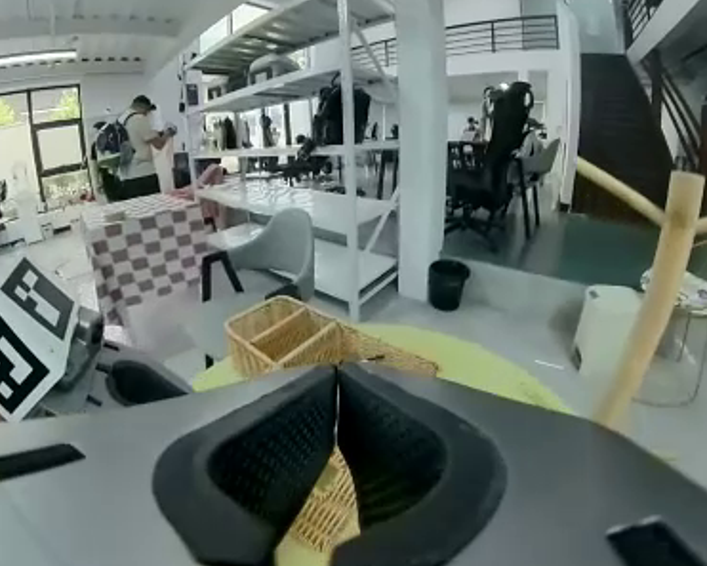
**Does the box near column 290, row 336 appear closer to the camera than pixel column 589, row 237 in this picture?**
yes

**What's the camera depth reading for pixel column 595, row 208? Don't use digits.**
two hundred forty-eight centimetres

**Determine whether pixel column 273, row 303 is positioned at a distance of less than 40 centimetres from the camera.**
no

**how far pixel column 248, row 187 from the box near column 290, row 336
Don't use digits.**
two hundred forty-six centimetres

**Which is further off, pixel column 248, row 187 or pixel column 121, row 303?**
pixel column 248, row 187

